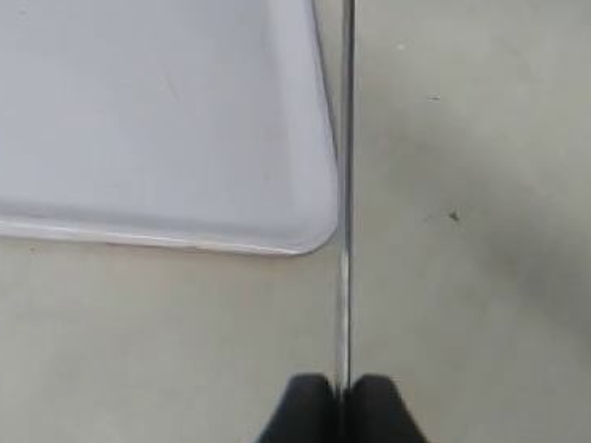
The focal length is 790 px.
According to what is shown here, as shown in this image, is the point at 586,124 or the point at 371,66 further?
the point at 586,124

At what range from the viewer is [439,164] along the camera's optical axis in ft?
1.310

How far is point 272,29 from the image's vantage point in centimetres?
38.6

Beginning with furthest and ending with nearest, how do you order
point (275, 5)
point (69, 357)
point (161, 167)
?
point (275, 5) → point (161, 167) → point (69, 357)

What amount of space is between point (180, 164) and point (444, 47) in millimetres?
192

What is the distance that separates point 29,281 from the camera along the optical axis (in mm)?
280

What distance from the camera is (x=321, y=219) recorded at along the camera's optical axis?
13.49 inches

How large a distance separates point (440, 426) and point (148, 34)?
0.210 metres

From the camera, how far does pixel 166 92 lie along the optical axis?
0.341 metres

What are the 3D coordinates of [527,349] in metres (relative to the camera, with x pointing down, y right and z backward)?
(0.060, 0.109, -0.368)

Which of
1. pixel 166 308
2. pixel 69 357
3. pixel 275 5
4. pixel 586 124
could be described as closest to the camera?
pixel 69 357

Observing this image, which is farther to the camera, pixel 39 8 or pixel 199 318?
pixel 39 8

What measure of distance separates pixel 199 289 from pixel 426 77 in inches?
7.54

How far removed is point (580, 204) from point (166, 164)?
0.785 feet

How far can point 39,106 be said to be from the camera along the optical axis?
0.311 meters

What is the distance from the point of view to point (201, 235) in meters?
0.311

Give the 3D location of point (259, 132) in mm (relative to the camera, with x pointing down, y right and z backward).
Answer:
(-40, -16, -354)

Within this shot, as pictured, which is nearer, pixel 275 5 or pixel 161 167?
pixel 161 167

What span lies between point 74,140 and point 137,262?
5.4 cm

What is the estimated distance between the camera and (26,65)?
317 mm

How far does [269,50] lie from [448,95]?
0.109 meters

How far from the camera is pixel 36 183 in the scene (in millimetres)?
296

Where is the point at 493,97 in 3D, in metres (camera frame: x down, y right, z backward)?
(-0.071, 0.113, -0.445)
